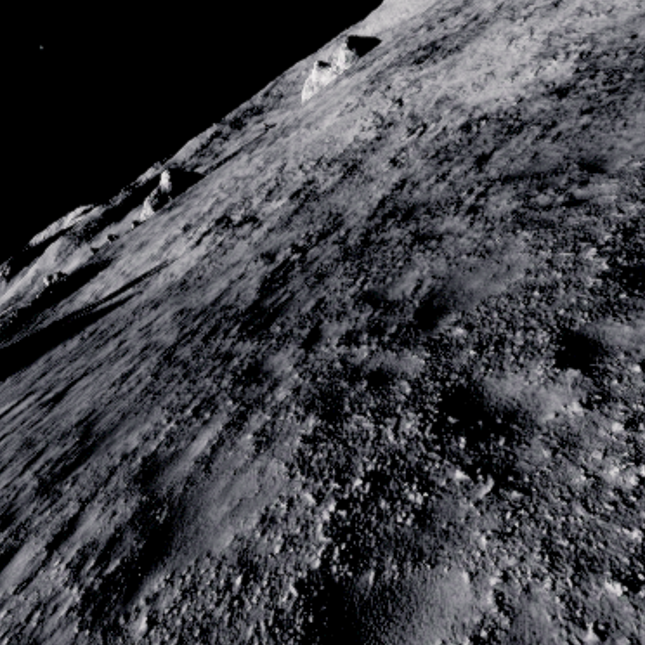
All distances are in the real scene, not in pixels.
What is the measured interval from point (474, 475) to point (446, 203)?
328 inches

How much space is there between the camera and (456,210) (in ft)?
35.3

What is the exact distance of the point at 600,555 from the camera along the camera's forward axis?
10.5ft

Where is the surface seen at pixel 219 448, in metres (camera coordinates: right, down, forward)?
(-1.25, 1.47, 6.54)

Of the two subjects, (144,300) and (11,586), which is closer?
(11,586)

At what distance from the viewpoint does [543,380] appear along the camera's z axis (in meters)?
4.79

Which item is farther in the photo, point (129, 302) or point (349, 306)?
point (129, 302)

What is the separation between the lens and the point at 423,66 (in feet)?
125

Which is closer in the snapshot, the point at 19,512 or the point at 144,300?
the point at 19,512

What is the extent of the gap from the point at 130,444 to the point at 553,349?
19.3 ft

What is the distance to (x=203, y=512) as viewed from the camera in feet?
17.8

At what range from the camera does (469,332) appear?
6.17 metres

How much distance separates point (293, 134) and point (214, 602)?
56.6 m

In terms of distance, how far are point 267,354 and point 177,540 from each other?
3893 mm

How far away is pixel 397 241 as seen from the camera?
36.0 ft

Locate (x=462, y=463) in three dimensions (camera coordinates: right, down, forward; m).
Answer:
(1.00, 1.03, 4.33)

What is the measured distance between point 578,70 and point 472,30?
86.3ft

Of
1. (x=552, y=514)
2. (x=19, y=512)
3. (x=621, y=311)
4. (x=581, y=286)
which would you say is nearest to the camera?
(x=552, y=514)

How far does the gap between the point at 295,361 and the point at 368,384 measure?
6.23 feet

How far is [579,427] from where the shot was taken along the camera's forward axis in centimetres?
412

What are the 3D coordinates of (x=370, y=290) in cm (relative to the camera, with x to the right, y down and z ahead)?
(72, -55, 911)

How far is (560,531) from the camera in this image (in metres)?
3.43

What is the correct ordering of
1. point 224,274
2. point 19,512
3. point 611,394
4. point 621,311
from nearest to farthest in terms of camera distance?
point 611,394, point 621,311, point 19,512, point 224,274
